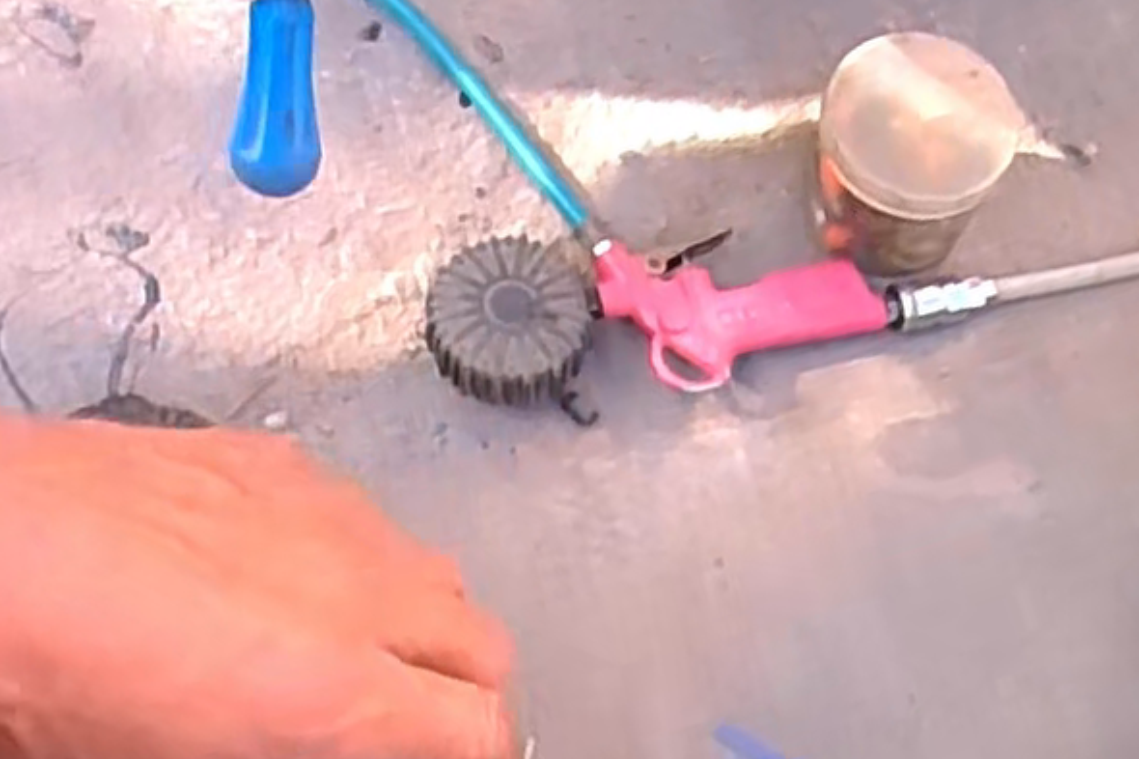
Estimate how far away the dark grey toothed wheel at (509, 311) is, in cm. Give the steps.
Endpoints: (425, 321), (594, 321)
Physical span ~ 7.5 cm
Apparent span = 594 - 425 = 169 px
Focal length ~ 1290 px
Distance from the camera = focal length * physical span / apparent span = 1290 * 7.5 / 169 = 57.2 cm
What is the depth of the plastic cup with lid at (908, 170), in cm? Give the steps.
Endpoints: (921, 32), (921, 278)
Physical span ~ 11.1 cm
Apparent span = 278 - 32 = 246 px
Distance from the camera = focal length * physical span / apparent span = 1290 * 11.1 / 246 = 58.2 cm
